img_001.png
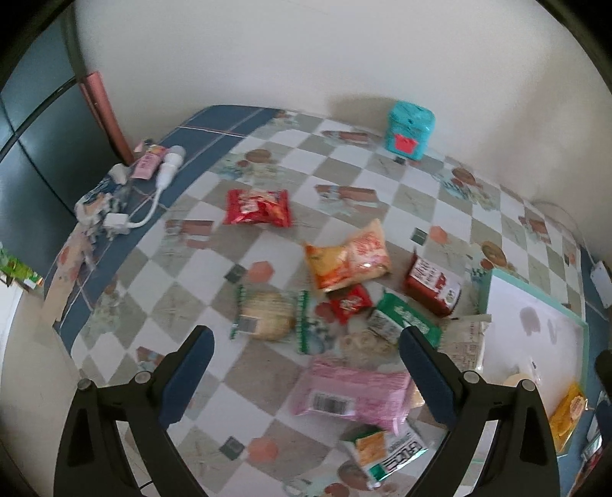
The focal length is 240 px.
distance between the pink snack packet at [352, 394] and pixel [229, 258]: 213 millimetres.
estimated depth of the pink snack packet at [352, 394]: 169 millimetres.
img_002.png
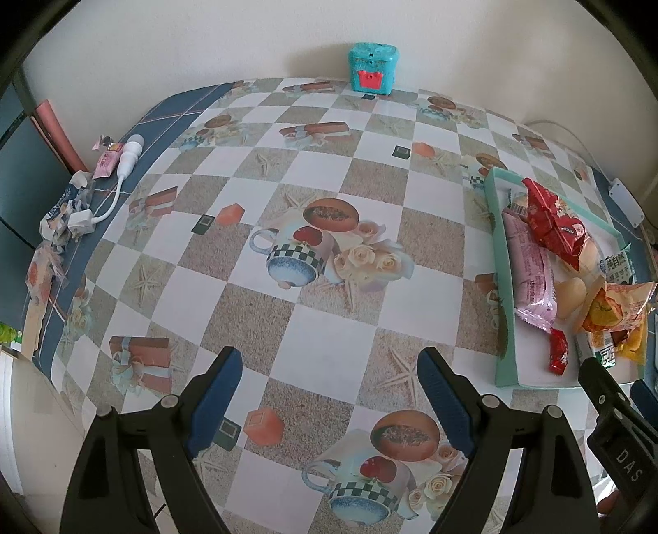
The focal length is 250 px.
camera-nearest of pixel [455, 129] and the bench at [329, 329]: The bench at [329, 329].
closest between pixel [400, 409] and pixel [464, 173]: Pixel [400, 409].
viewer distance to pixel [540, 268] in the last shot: 156 millimetres.
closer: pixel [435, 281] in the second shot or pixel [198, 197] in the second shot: Pixel [435, 281] in the second shot.
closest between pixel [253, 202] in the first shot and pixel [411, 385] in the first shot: Pixel [411, 385] in the first shot.
